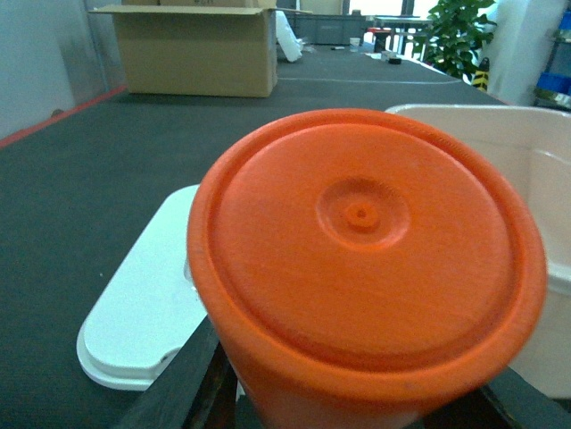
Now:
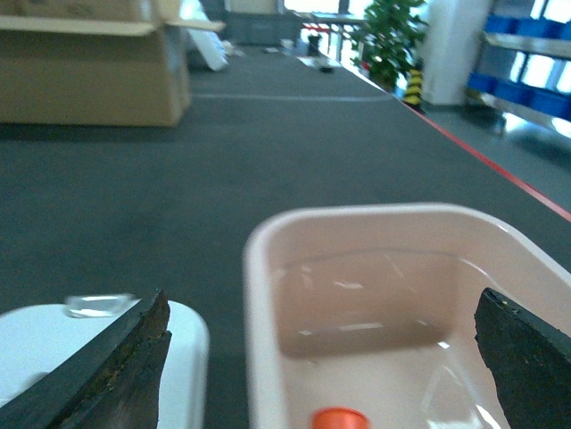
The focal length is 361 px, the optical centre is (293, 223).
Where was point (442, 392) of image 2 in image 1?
hidden
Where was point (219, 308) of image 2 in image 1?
hidden
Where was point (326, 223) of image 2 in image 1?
[433, 114]
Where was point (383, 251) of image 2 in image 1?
[472, 141]
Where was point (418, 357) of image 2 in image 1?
hidden
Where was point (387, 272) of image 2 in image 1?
hidden
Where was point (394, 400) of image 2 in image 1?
hidden
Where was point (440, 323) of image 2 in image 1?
hidden
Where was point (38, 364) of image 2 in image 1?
hidden
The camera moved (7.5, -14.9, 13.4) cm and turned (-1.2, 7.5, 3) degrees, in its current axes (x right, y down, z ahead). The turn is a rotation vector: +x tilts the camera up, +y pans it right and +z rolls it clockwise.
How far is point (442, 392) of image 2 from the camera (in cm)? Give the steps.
Match in image 1: hidden, so can't triangulate
Depth ≈ 33.1 cm
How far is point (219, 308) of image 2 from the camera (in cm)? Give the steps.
Match in image 1: hidden, so can't triangulate
Depth ≈ 42.1 cm
